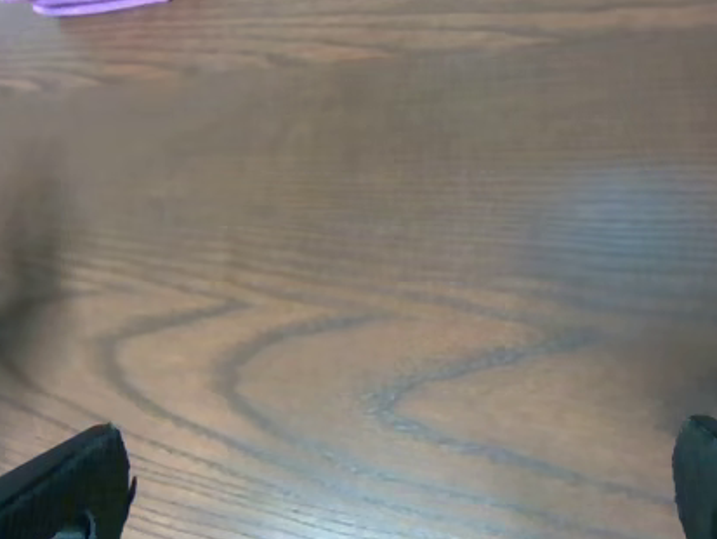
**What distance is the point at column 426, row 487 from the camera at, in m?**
0.260 m

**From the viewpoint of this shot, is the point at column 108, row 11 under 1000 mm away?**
yes

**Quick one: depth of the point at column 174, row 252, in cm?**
37.7 cm

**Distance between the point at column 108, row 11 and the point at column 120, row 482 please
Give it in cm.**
54.2 cm

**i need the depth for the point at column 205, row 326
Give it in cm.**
34.4 cm

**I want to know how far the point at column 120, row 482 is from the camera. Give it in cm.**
9.8 cm

